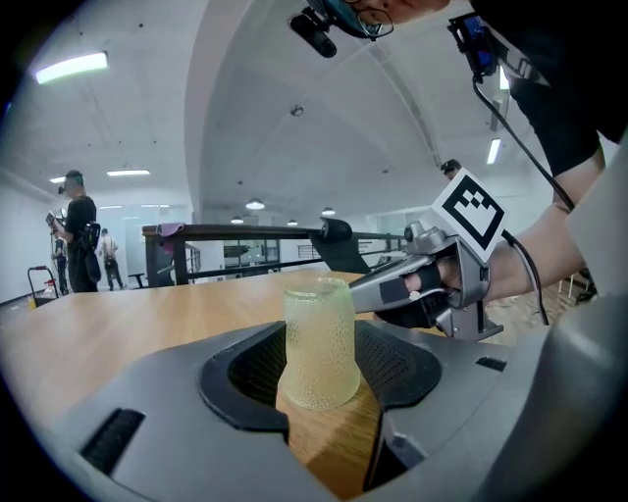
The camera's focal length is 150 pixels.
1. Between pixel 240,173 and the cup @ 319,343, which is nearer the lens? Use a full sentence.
Looking at the cup @ 319,343 and pixel 240,173, what sits nearer the lens is the cup @ 319,343.
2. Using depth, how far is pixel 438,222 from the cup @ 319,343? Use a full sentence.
The distance of pixel 438,222 from the cup @ 319,343 is about 0.14 m.
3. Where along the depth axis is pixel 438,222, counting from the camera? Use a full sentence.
The z-distance from the camera to pixel 438,222 is 0.11 m.
